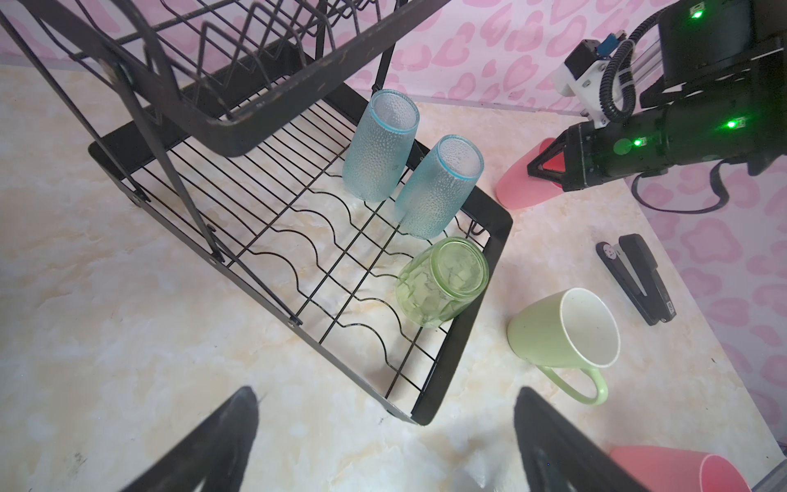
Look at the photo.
For the lime mug near column 564, row 332 versus the dish rack near column 211, row 140, closer to the camera is the dish rack.
Measured across, the frosted tumbler near column 383, row 137 comes to 6.7cm.
The camera's distance to the pink cup near column 670, row 470 comes out to 30.2cm.
